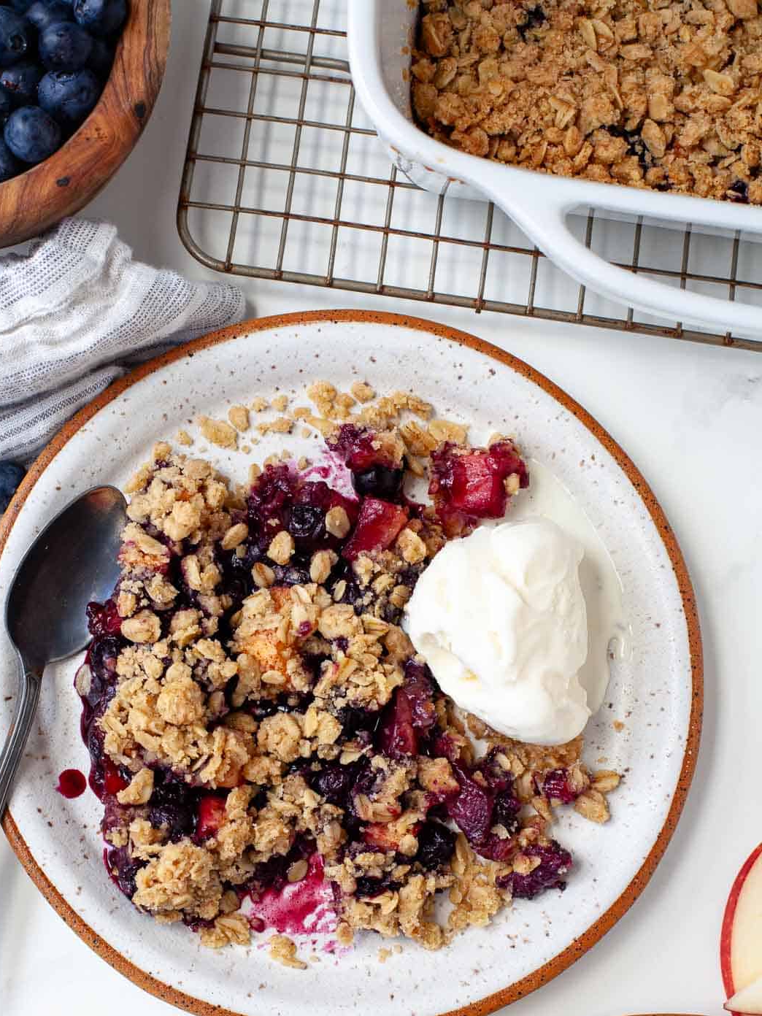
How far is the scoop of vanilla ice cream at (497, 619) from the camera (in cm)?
85.9
